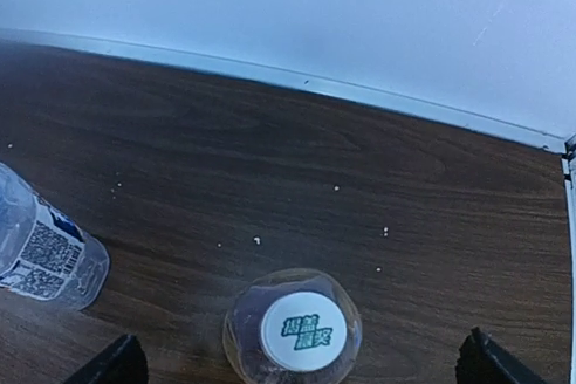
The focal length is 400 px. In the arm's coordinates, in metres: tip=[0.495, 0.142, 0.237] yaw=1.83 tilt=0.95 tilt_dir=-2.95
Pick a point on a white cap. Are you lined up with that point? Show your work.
White cap: pixel (304, 329)
Spot straight below the gripper: (293, 365)
Offset right in the image ≈ 0.004 m
Offset up in the image ≈ 0.012 m
Image right, in the arm's axes = (cos(yaw), sin(yaw)) = (cos(1.83), sin(1.83)) = (-0.256, 0.967)
Image up, in the arm's axes = (-sin(yaw), cos(yaw)) = (-0.967, -0.256)
Move = offset right * image right + offset up * image up = 0.004 * (-0.256, 0.967) + 0.012 * (-0.967, -0.256) = (-0.013, 0.001) m
Goal = tip + move = (0.495, 0.142) + (-0.013, 0.001) = (0.482, 0.143) m
Length of the move = sqrt((-0.013)^2 + 0.001^2) = 0.013 m
Lined up (within 0.02 m)? 0.013 < 0.02, so yes
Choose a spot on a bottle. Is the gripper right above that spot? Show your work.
Bottle: pixel (2, 235)
Spot straight below the gripper: (293, 365)
Offset right in the image ≈ -0.149 m
Offset up in the image ≈ 0.048 m
Image right, in the arm's axes = (cos(yaw), sin(yaw)) = (cos(1.83), sin(1.83)) = (-0.256, 0.967)
Image up, in the arm's axes = (-sin(yaw), cos(yaw)) = (-0.967, -0.256)
Move = offset right * image right + offset up * image up = -0.149 * (-0.256, 0.967) + 0.048 * (-0.967, -0.256) = (-0.008, -0.156) m
Goal = tip + move = (0.495, 0.142) + (-0.008, -0.156) = (0.487, -0.014) m
Length of the move = sqrt((-0.008)^2 + (-0.156)^2) = 0.156 m
Lined up (within 0.02 m)? 0.156 >= 0.02, so no
